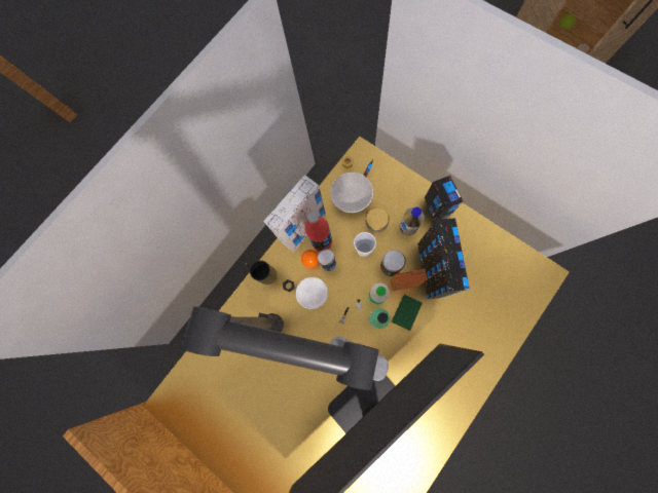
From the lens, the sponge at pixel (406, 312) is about 119.6 centimetres away.
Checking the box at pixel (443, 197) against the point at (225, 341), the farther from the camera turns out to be the box at pixel (443, 197).
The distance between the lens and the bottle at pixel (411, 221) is 114.5 centimetres.
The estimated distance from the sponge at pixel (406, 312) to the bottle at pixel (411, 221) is 30.8 centimetres.
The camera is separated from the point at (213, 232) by 155.6 centimetres.
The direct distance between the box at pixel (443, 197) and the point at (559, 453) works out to 141.7 centimetres.
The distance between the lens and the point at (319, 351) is 54.2 centimetres.
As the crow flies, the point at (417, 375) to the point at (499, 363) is 38.3 centimetres.
